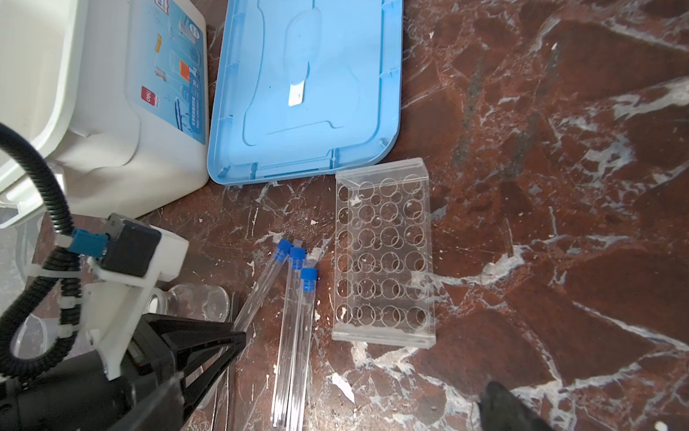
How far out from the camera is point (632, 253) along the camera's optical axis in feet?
0.665

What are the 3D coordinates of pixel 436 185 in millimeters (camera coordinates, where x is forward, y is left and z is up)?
(264, -78, 24)

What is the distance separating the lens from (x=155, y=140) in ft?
1.012

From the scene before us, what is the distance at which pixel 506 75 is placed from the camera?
0.852 feet

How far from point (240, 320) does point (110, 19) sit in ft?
1.040

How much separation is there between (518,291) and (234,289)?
0.277m

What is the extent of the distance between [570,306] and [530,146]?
0.369 ft

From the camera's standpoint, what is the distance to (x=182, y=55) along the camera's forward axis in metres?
0.381

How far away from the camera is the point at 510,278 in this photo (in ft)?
0.743

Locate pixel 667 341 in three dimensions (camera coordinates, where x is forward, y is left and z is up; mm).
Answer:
(187, -192, -70)

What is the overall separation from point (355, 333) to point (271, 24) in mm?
370

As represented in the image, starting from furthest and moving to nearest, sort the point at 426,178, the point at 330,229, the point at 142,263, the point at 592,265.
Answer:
1. the point at 330,229
2. the point at 426,178
3. the point at 592,265
4. the point at 142,263

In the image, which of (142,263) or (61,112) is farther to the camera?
(61,112)

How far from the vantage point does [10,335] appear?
0.489ft

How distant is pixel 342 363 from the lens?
26.3cm

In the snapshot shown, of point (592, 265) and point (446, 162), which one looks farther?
point (446, 162)

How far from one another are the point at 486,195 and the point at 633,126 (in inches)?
3.85

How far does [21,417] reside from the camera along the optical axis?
0.147 m

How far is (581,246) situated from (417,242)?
4.31 inches

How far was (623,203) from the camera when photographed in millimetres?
210

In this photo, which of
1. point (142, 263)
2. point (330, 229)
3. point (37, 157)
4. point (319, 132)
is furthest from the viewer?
point (319, 132)

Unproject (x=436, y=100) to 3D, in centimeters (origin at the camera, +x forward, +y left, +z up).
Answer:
(28.0, -8.3, 9.8)
